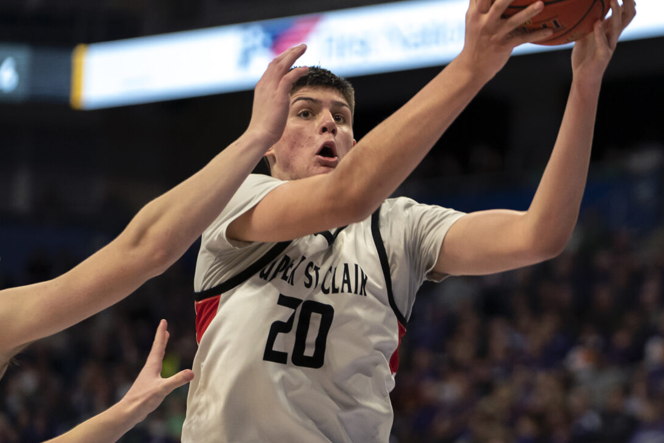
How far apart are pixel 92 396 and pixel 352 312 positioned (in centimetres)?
1247

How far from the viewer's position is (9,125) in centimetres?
2447

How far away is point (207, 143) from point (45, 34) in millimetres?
5270

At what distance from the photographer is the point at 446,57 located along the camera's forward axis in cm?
1719

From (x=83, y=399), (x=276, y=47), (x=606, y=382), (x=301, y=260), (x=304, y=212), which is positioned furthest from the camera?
(x=276, y=47)

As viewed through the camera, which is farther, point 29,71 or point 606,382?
point 29,71

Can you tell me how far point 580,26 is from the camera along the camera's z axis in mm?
3059

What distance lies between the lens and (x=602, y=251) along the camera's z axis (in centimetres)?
1499

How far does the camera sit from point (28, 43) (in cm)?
2167

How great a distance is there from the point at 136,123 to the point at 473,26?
2339cm

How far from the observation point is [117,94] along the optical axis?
2098 cm

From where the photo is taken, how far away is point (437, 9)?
1737 centimetres

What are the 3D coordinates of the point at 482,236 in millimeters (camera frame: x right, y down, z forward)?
(498, 51, 3402)

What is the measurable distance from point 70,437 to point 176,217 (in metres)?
1.15

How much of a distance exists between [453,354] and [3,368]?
37.7 feet

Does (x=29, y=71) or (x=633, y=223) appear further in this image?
(x=29, y=71)

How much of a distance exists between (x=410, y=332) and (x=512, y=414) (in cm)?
470

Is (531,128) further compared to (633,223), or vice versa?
(531,128)

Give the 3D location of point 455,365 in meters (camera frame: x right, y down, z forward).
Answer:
(1.62, 1.89, 13.53)

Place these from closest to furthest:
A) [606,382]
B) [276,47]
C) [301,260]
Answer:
[301,260] < [606,382] < [276,47]

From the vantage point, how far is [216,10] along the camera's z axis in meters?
21.6

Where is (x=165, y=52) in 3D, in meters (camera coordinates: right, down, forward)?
(-3.28, -3.34, 20.55)

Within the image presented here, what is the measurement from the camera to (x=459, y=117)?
23673 millimetres
